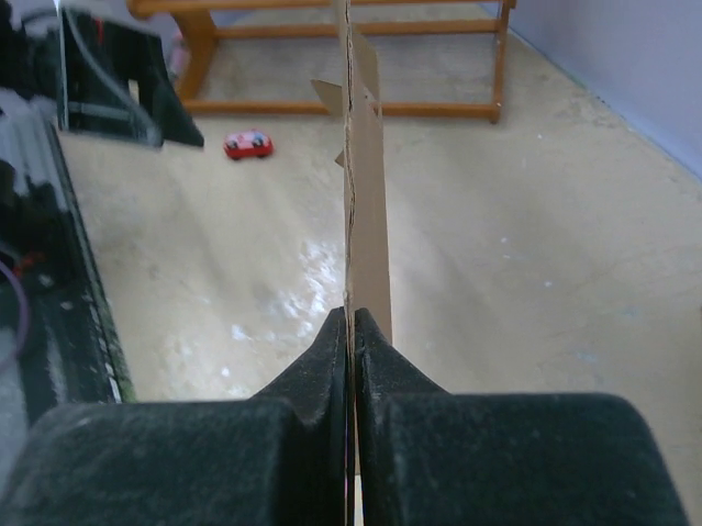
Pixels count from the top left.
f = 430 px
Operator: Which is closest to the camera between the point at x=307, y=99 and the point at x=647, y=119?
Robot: the point at x=647, y=119
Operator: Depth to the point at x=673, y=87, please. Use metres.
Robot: 0.488m
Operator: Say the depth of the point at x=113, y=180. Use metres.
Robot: 0.670m
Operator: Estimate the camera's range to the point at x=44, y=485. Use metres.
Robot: 0.031m
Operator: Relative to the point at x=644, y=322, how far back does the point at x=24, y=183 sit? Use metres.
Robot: 0.249m
